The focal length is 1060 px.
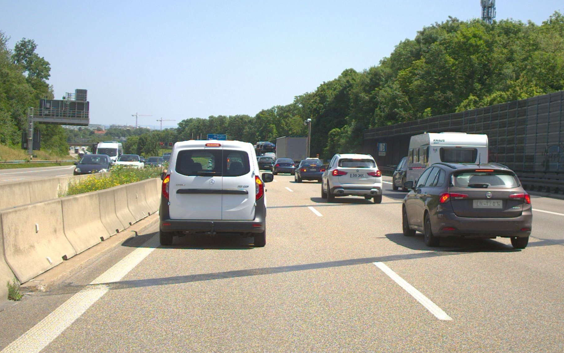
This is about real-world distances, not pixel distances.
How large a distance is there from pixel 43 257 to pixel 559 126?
146 ft

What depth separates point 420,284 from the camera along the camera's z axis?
12.9 metres

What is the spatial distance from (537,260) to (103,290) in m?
7.46

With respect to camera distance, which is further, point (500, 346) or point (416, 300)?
point (416, 300)

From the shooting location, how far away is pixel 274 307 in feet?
35.3

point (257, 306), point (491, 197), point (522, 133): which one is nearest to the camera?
point (257, 306)

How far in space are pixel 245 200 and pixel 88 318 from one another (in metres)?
7.01

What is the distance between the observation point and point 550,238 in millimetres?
21036

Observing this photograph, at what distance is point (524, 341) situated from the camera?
890 centimetres

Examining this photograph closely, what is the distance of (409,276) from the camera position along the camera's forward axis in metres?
13.7

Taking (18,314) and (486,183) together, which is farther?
(486,183)

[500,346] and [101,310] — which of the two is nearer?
[500,346]

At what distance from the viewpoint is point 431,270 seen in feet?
48.6

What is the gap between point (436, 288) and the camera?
12497 mm

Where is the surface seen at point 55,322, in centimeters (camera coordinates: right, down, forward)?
(-206, 131, 965)

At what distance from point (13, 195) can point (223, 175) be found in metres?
5.74

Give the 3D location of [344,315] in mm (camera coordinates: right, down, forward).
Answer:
(603, 1331, 10230)

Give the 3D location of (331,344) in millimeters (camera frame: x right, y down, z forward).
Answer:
(404, 1358, 8668)

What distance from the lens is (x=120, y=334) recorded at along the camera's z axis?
29.6ft

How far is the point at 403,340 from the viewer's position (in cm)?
888

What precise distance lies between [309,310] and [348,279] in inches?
109

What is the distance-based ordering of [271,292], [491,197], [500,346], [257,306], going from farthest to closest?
[491,197] → [271,292] → [257,306] → [500,346]

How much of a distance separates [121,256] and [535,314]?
23.5 ft
